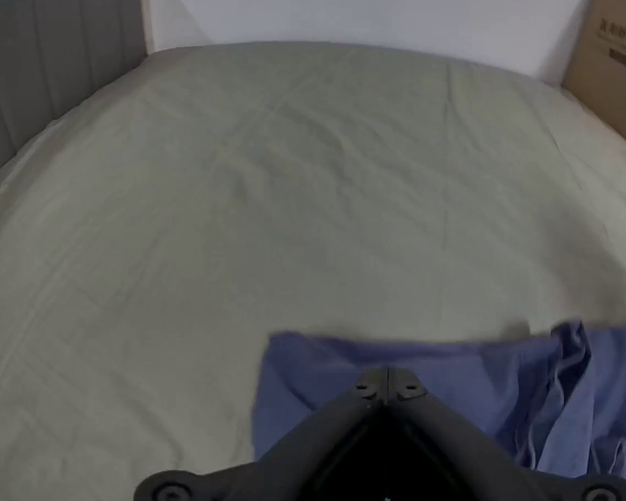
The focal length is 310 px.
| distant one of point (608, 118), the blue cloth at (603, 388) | point (608, 118) |
